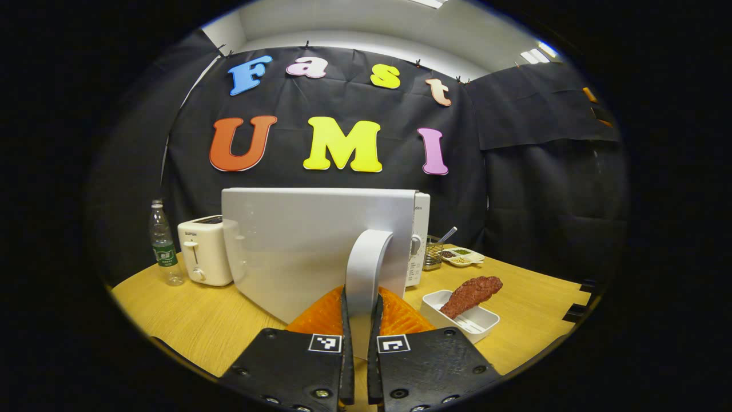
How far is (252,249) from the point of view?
0.195 m

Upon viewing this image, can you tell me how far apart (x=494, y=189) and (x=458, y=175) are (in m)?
0.295

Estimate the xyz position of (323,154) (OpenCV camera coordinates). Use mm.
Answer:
(-171, -271, 748)

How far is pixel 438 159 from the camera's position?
35.61 inches

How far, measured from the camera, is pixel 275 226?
0.167 meters

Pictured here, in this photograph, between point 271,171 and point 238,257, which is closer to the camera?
point 238,257

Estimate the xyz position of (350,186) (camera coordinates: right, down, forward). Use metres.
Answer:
(-0.054, -0.116, 0.788)

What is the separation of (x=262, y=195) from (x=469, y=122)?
1.345 m

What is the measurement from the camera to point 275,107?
65.4 centimetres

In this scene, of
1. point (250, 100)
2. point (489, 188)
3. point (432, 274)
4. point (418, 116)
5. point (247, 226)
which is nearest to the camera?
point (247, 226)

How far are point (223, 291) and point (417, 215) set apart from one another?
0.460 m

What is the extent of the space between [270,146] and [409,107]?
775 mm

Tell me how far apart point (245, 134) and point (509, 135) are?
1446mm

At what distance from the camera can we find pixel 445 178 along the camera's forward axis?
0.937 metres

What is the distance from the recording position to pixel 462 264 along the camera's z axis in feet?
1.692

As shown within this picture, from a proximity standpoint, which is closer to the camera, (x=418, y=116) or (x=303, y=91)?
(x=303, y=91)

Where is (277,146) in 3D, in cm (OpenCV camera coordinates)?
(-37.0, -30.9, 67.7)

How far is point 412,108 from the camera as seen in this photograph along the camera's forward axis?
2.851 feet

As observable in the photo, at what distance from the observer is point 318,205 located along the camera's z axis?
0.145 metres

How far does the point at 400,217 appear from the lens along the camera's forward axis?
5.02 inches

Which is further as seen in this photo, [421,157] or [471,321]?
[421,157]

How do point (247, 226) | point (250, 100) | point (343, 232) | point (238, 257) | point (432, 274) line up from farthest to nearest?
1. point (250, 100)
2. point (432, 274)
3. point (238, 257)
4. point (247, 226)
5. point (343, 232)

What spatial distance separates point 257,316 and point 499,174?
1.343 meters
